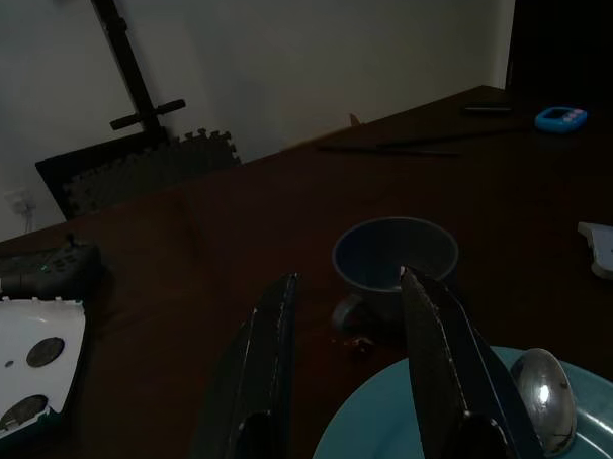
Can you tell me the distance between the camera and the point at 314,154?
0.67m

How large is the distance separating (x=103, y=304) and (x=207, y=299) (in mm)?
112

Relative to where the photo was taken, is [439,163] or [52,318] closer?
[52,318]

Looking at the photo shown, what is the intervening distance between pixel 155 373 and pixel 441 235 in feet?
0.82

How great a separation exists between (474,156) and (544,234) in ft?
0.65

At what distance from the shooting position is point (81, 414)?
0.32 meters

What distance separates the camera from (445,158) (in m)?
0.58

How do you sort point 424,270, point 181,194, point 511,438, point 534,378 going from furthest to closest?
point 181,194
point 424,270
point 534,378
point 511,438

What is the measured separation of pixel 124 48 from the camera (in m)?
1.29

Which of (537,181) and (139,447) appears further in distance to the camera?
(537,181)

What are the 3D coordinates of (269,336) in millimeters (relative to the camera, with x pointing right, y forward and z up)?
(-7, 82, -21)

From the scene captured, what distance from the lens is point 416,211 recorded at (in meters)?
0.47

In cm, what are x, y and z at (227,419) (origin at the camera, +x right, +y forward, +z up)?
(-1.2, 6.6, -3.0)

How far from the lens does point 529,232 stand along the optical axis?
0.41 metres

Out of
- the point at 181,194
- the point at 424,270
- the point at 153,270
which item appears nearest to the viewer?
the point at 424,270

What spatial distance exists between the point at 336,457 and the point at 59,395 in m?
0.22

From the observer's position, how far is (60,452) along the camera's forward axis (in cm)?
29.1

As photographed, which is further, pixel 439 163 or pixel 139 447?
pixel 439 163

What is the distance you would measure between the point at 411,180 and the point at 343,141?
186mm

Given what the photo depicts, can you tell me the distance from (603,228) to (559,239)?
1.37 inches

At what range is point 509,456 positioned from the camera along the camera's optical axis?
61 mm

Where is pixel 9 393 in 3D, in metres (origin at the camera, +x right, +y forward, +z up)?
(-0.227, 0.329, -0.126)

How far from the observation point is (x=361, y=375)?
29.8 cm
